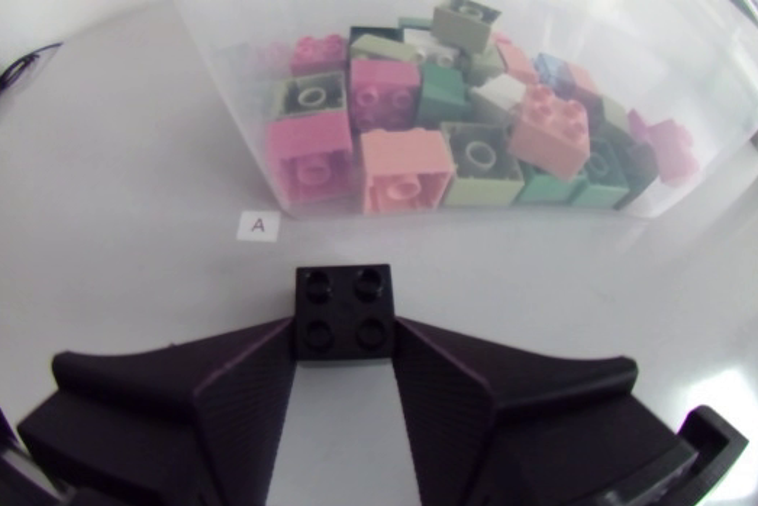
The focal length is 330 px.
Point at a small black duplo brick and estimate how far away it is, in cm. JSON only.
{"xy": [345, 308], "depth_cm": 10.0}
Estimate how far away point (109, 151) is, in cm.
16.9
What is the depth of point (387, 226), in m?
0.136
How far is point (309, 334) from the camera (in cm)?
9.8
